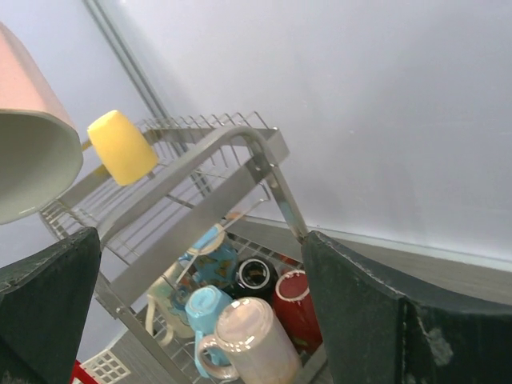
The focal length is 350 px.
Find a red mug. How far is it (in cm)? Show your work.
Position in the image: (292, 299)
Opposite edges: (285, 274), (305, 350)
Size in the image = sqrt((305 - 285)^2 + (350 - 274)^2) = 79 px
True size ≈ 11.2 cm
Distance from the camera = focal length * true size / size in the image = 350 * 11.2 / 79 = 49.6 cm
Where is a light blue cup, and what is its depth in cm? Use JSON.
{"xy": [210, 300], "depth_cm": 52.6}
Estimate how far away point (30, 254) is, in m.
0.739
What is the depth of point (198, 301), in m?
0.537
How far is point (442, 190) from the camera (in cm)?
52.6
